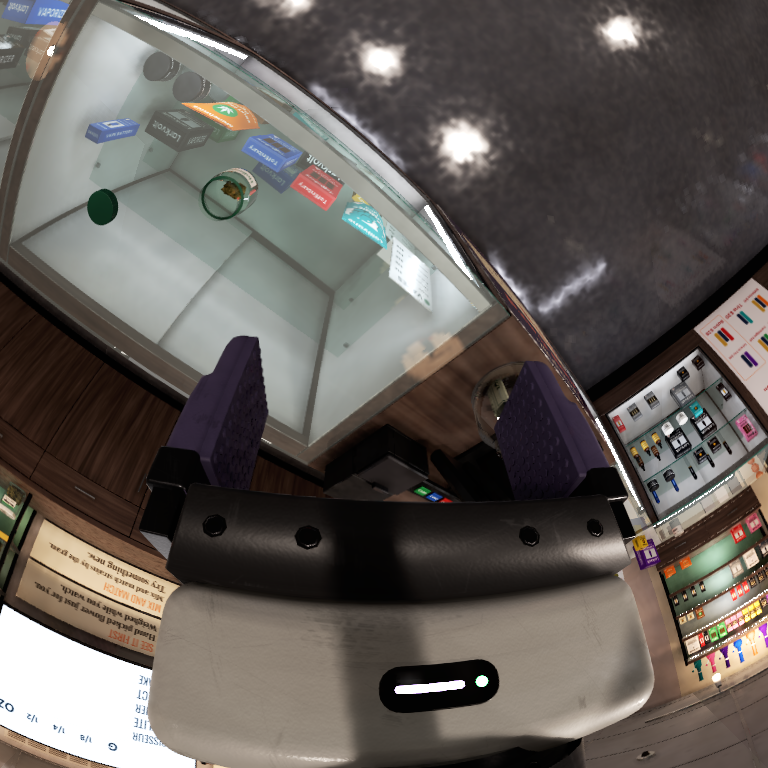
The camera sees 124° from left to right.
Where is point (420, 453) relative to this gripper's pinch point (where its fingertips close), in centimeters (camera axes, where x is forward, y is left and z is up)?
(59.9, -7.4, -14.4)

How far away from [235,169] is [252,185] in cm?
3.3

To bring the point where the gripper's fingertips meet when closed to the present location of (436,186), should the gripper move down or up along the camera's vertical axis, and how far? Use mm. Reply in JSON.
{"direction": "up", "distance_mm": 801}

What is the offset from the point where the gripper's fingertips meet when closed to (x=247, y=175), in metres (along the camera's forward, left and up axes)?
(0.238, 0.174, 0.264)

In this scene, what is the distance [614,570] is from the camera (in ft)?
0.192

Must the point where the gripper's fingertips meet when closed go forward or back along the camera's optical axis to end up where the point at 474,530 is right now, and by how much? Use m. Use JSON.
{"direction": "back", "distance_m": 0.068}

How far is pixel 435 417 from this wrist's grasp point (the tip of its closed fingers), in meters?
0.581

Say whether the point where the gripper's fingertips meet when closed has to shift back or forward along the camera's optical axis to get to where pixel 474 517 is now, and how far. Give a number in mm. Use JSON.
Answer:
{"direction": "back", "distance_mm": 66}

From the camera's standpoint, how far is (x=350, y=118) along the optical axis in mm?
1078

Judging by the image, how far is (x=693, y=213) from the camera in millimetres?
1222

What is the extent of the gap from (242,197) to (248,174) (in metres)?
0.047

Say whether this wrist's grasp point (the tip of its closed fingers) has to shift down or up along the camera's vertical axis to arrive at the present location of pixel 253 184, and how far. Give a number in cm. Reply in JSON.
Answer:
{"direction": "up", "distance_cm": 25.4}

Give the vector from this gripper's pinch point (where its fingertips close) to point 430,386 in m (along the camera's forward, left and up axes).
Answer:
(0.513, -0.082, -0.003)

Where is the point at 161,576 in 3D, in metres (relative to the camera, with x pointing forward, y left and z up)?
(1.608, 1.330, -1.151)

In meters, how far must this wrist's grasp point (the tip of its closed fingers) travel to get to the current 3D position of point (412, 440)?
0.620

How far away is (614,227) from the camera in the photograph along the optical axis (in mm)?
1343

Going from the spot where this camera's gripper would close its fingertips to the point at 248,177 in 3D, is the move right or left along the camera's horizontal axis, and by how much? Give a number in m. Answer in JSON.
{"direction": "left", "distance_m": 0.172}

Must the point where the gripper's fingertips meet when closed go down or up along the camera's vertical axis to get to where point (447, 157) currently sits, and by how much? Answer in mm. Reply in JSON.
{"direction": "up", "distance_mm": 897}

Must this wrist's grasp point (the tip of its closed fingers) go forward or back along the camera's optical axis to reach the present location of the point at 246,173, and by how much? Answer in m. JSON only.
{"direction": "forward", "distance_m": 0.239}
